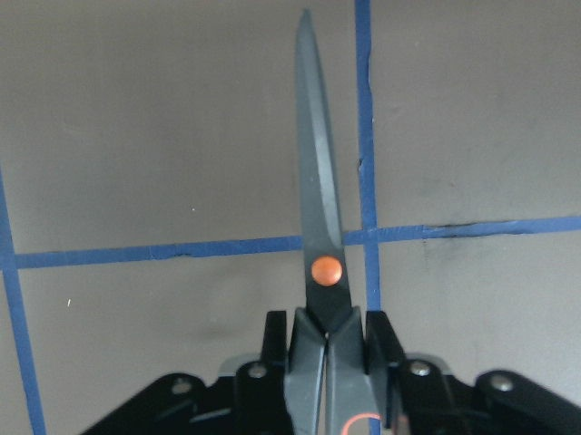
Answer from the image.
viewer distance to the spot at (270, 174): 11 inches
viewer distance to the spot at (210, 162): 11 inches
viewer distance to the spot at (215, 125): 11 inches
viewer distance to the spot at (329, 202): 6 inches
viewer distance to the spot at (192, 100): 10 inches
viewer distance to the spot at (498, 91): 11 inches
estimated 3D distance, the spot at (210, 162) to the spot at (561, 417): 9 inches
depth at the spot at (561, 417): 4 inches
